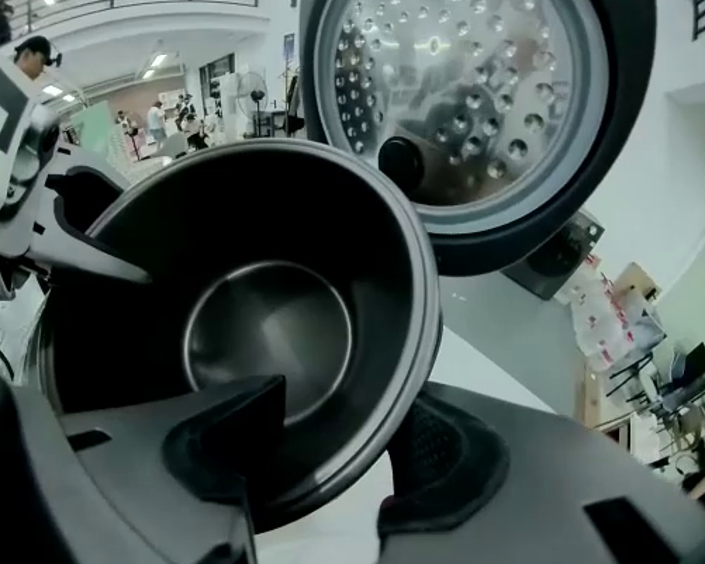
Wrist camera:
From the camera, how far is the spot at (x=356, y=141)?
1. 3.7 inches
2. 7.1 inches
2
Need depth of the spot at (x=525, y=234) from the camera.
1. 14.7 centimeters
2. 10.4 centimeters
2
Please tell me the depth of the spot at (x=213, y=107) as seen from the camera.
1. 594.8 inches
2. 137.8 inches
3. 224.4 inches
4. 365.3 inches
2
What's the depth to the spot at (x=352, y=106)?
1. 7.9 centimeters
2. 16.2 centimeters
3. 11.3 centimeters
2
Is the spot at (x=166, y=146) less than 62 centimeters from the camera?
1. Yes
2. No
2
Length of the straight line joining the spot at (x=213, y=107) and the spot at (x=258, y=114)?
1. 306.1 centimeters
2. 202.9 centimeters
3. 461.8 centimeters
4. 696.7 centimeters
2
